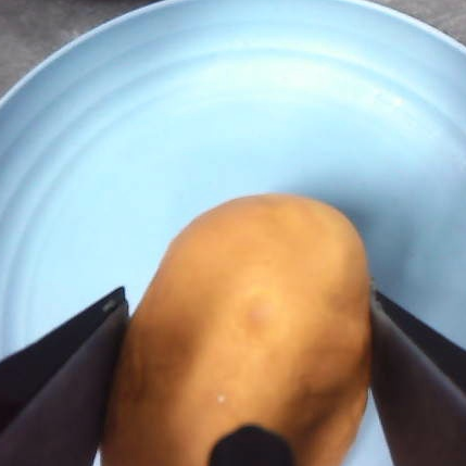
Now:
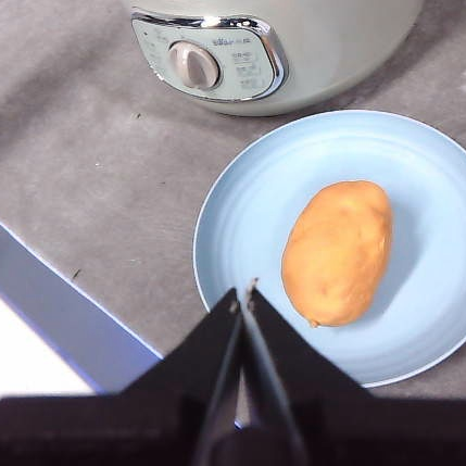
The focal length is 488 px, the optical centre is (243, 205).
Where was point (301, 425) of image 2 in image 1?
on the gripper
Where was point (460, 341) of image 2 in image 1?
out of view
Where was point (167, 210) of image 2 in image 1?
out of view
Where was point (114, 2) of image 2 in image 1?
out of view
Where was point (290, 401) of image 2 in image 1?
on the gripper
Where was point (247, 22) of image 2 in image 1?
out of view
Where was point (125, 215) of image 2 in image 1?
out of view
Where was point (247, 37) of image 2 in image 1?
out of view
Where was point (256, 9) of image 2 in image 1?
out of view
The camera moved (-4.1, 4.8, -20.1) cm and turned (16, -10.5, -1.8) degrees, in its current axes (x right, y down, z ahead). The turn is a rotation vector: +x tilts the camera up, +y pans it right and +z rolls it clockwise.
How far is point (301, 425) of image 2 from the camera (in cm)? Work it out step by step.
In image 1: it moves with the camera, so can't triangulate
Depth by eye ≈ 6.9 cm
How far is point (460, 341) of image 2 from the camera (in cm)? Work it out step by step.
In image 1: out of view, so can't triangulate
Depth by eye ≈ 27.4 cm
